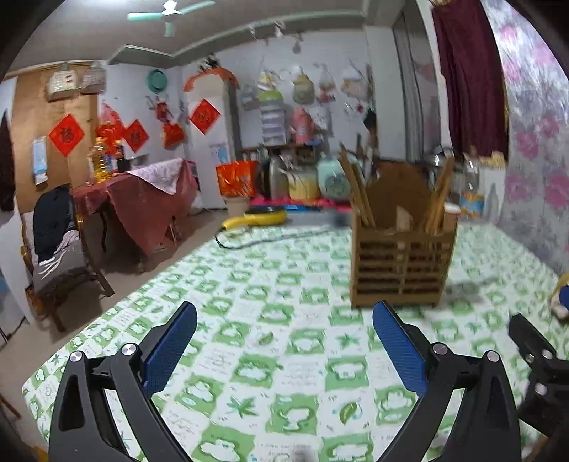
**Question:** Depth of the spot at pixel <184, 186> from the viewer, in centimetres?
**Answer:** Maybe 174.4 centimetres.

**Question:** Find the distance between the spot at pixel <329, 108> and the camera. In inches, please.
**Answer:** It's 82.3 inches away.

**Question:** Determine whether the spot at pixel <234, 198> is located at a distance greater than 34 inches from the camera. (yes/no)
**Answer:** yes

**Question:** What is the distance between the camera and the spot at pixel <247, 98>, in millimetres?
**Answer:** Somewhere near 2195 millimetres.

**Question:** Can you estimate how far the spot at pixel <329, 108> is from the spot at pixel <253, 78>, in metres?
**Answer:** Somewhere around 1.010 metres.

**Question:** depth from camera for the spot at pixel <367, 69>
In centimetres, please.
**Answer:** The camera is 172.5 centimetres from the spot at pixel <367, 69>.

